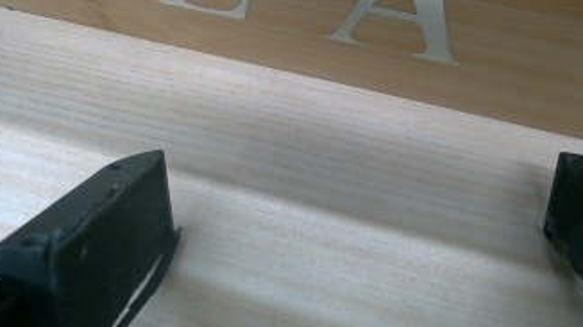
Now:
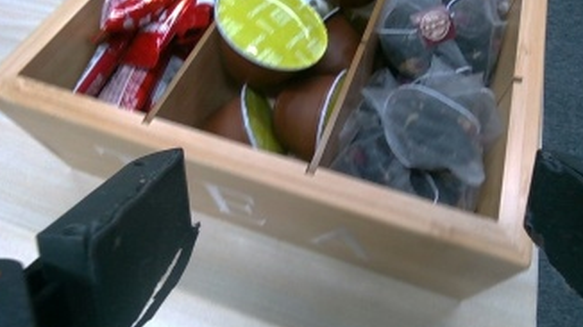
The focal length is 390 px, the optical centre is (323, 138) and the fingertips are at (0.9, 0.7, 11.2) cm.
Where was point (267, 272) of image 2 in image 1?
[257, 116]
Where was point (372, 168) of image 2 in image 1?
out of view
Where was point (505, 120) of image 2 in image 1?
out of view
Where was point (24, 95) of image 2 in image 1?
out of view
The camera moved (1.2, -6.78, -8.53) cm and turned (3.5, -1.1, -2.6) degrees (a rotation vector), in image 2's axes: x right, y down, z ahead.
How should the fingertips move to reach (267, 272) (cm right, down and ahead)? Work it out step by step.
Same point in image 1: (257, 116)
Lens distortion: small
Corrected for the turn = (257, 116) rotated by (-3.5, 1.1, 2.6) degrees = (265, 137)
Disparity in y = 137 − 272 = -135 px
Pixels from centre = 137 − 138 = -1 px
Depth = (focal length × move down − pixels from centre × move ahead) / disparity = (390 × (-6.78) − (-1) × (-8.53)) / (-135) = (-2644.2 − 8.53) / (-135) = -2652.73 / (-135) = 19.6 cm
Right of the camera = (x − centre x) × depth / focal length = (267 − 323) × 19.6 / 390 = -2.8 cm
Down from the camera = (y − centre y) × depth / focal length = (272 − 138) × 19.6 / 390 = 6.7 cm
Offset = (right, down, depth) − fingertips = (-2.8, 6.7, 19.6) − (0.9, 0.7, 11.2) = (-3.7, 6.0, 8.4) cm
If I closed now, would that point be between the fingertips? no
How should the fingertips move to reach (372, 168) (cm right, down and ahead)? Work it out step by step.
Same point in image 1: out of view, so can't triangulate
Estimated depth ≈ 18.0 cm
Right of the camera = (x − centre x) × depth / focal length = (372 − 323) × 18.0 / 390 = 2.3 cm
Down from the camera = (y − centre y) × depth / focal length = (168 − 138) × 18.0 / 390 = 1.4 cm
Offset = (right, down, depth) − fingertips = (2.3, 1.4, 18.0) − (0.9, 0.7, 11.2) = (1.4, 0.7, 6.8) cm
If I closed now, would that point be between the fingertips? no
